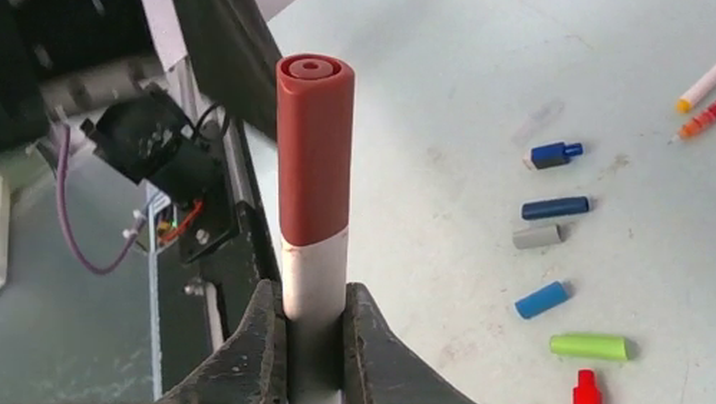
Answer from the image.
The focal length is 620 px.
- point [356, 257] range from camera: 20 inches
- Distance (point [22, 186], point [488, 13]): 31 inches
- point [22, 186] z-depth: 38 inches
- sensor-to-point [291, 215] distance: 4 inches
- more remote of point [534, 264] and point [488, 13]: point [488, 13]
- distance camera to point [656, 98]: 17 inches
